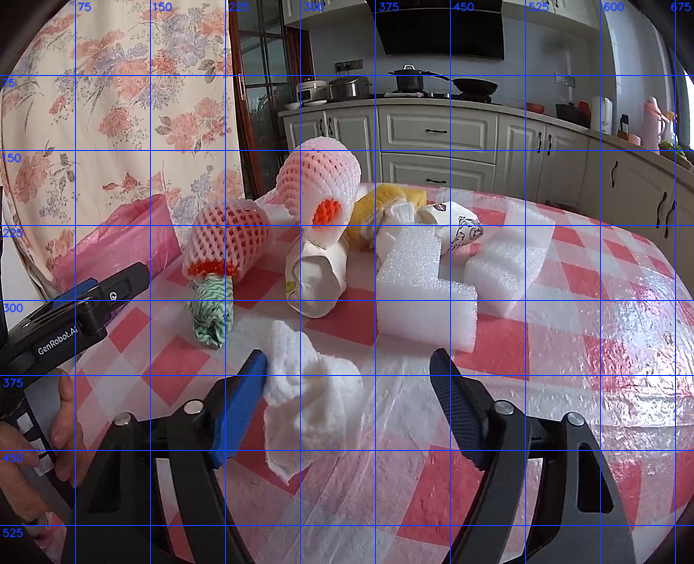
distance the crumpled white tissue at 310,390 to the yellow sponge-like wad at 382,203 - 18.9 cm
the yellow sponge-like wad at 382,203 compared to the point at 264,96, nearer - the yellow sponge-like wad at 382,203
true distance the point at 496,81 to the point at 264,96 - 179.6 cm
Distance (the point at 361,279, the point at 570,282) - 22.0 cm
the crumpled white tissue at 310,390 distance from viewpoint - 11.0 cm
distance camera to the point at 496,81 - 126.4 cm
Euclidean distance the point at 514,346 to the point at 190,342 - 26.3 cm
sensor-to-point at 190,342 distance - 20.3 cm
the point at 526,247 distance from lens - 19.6 cm
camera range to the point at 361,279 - 24.5 cm
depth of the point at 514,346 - 16.5 cm
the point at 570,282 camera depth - 20.7 cm
